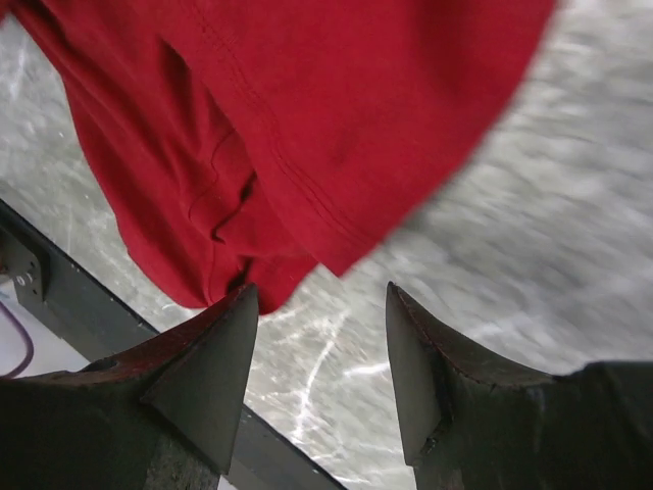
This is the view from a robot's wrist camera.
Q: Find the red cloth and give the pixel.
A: 305,111
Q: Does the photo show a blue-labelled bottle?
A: No.
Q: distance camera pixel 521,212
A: Roughly 6.1 inches.
